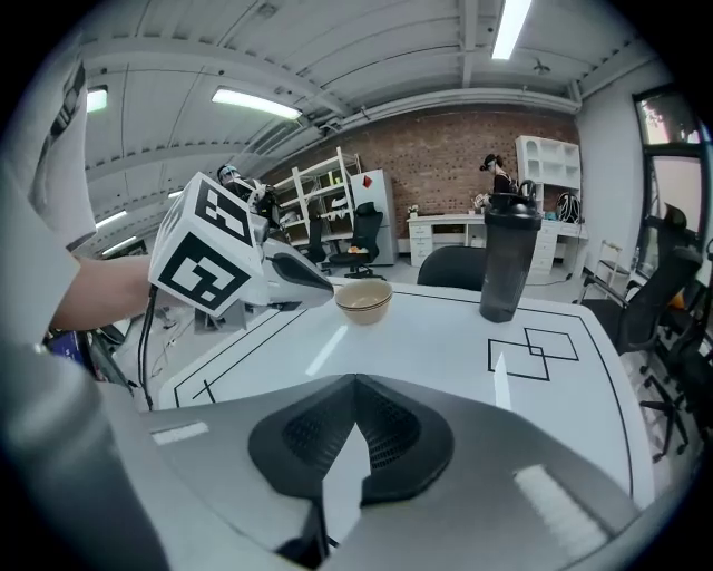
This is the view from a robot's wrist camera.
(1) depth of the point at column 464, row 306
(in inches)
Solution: Approx. 12.7 inches
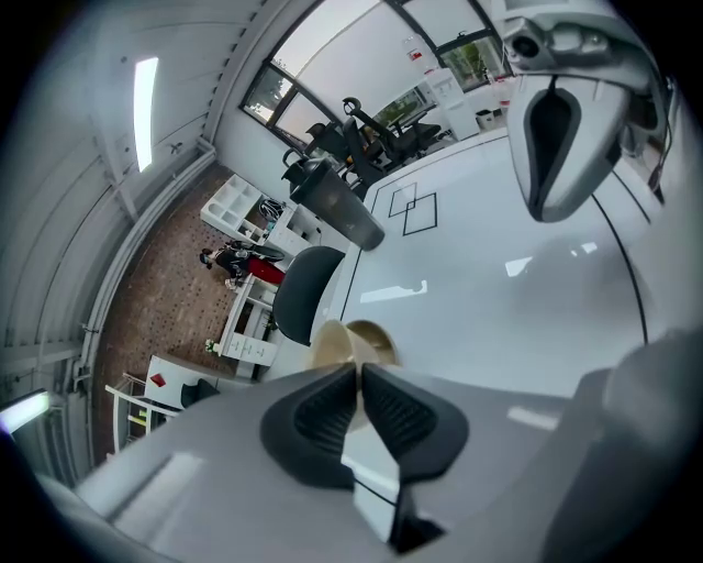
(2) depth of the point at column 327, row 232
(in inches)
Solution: Approx. 109.9 inches
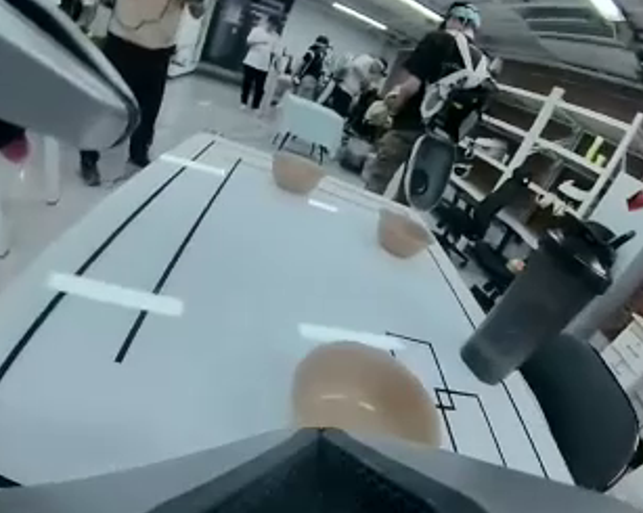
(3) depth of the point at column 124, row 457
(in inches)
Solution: Approx. 6.1 inches
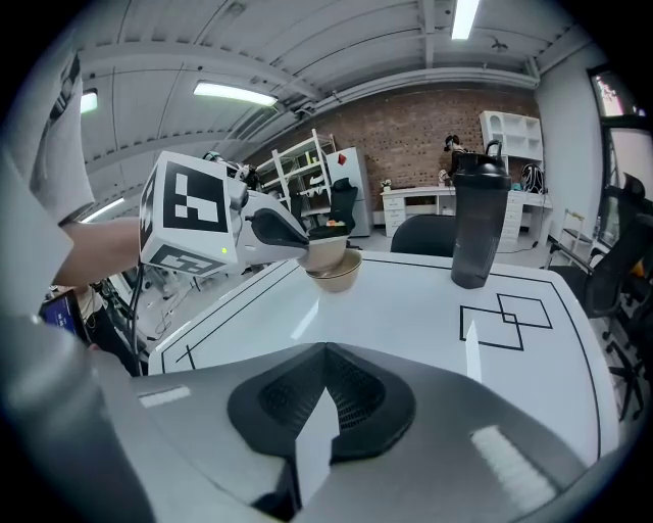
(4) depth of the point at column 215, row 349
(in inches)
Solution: Approx. 9.3 inches
